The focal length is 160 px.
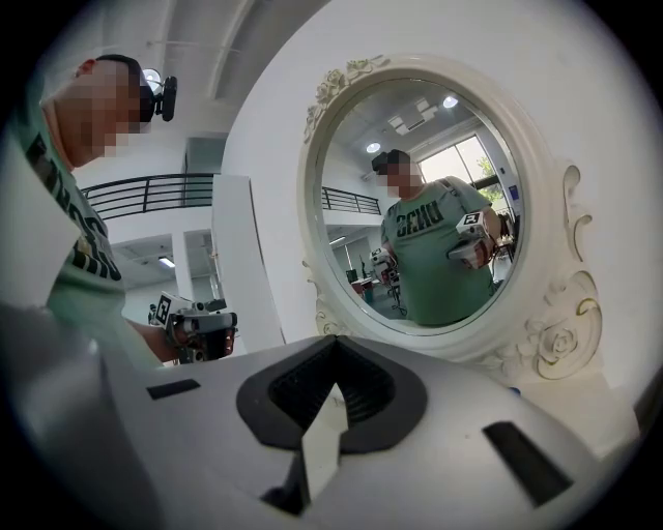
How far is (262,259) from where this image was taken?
0.958 metres

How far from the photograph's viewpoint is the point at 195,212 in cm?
241.4

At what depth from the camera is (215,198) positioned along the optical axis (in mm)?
831

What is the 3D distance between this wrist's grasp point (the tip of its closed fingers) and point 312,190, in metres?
0.429

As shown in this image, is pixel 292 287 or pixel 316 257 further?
pixel 292 287

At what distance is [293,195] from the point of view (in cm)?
55.8

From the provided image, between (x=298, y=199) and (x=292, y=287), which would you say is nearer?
(x=298, y=199)

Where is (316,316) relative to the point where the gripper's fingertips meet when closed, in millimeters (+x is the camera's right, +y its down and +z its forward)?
(-52, 130, 397)

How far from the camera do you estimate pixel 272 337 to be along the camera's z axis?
0.889 meters

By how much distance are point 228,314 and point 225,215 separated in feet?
2.918

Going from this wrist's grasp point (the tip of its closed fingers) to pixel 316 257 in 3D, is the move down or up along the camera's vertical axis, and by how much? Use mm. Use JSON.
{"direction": "up", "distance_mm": 66}

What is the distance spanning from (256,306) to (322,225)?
71.9 cm

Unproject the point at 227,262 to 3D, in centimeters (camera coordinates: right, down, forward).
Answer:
(-63.4, 0.4, 82.2)

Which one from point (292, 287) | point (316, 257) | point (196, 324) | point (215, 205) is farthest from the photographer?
point (215, 205)

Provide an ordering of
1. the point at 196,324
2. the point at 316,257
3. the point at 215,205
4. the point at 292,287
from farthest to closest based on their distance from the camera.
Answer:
the point at 215,205
the point at 292,287
the point at 316,257
the point at 196,324

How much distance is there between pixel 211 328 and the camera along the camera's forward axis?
22.0cm

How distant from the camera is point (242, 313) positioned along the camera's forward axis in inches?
32.11

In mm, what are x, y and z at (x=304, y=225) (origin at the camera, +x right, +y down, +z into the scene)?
(-90, -110, 457)

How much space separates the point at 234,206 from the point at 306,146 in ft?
2.537

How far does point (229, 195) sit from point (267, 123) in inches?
20.34

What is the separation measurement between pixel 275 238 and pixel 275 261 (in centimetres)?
13.0

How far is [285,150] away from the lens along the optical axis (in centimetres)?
56.6

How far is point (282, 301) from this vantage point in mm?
842

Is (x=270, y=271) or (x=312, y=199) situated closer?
(x=312, y=199)

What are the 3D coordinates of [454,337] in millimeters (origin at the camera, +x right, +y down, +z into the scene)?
(204, 130, 211)

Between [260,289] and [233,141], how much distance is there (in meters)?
1.975
